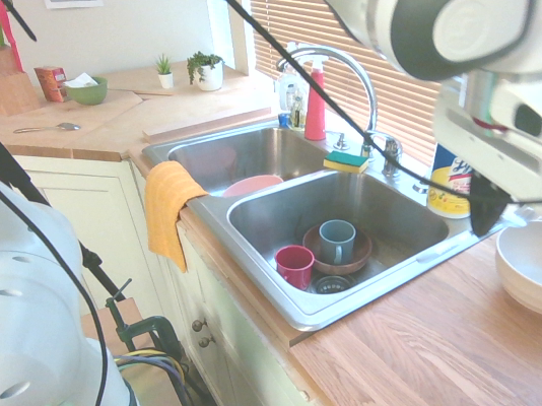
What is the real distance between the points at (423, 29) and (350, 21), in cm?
11.3
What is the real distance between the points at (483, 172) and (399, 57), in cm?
20.4
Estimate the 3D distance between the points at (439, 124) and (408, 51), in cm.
20.9
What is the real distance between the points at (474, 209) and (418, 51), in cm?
25.5
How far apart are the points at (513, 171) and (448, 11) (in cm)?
18.5
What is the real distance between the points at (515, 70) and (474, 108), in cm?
5.0
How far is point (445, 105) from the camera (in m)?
0.460
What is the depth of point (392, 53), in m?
0.305
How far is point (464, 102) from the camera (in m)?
0.393
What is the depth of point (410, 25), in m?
0.279
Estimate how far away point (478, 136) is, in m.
0.425
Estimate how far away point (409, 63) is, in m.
0.300
